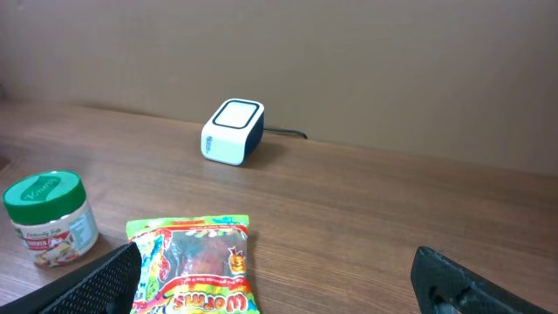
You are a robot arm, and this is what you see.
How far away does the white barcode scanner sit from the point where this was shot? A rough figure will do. 20 in
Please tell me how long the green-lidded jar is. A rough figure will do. 4 in
